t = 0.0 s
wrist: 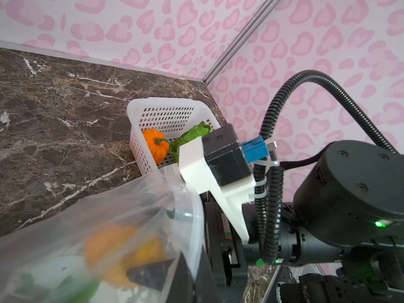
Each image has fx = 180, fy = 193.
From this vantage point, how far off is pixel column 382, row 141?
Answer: 6.7 in
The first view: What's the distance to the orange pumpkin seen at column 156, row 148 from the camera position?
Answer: 15.1 in
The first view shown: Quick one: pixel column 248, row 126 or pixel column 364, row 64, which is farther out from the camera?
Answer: Pixel column 248, row 126
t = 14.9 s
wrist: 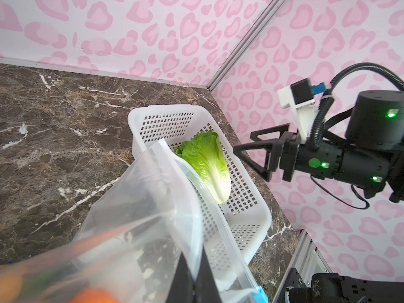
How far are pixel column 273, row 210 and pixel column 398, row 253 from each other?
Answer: 14.9 in
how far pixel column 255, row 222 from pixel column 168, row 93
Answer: 18.9 in
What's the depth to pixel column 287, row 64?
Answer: 27.4 in
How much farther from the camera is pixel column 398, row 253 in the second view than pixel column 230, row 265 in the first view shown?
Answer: 18.0 in
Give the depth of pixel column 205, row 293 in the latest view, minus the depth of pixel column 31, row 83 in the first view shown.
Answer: -10.5 in
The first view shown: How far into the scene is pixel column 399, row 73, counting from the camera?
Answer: 20.9 in
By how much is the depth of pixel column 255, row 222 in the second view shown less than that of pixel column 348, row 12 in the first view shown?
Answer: 4.7 in
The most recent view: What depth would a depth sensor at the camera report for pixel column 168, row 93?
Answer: 25.0 in
